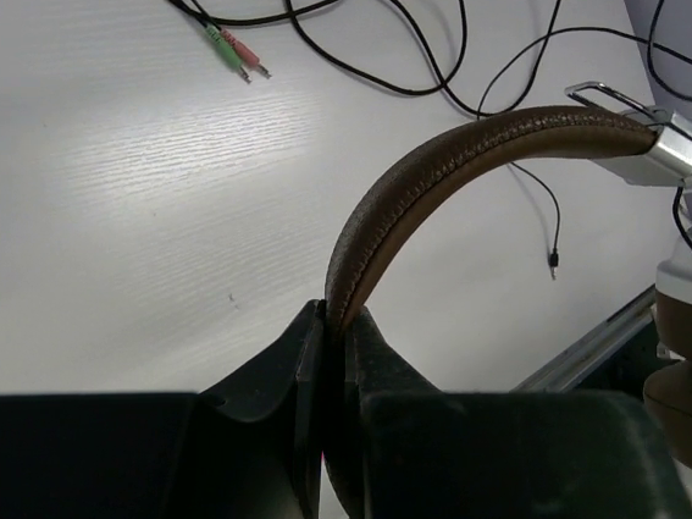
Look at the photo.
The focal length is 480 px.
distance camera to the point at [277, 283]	0.36 metres
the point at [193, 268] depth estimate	0.34 metres
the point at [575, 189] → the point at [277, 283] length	0.39 metres
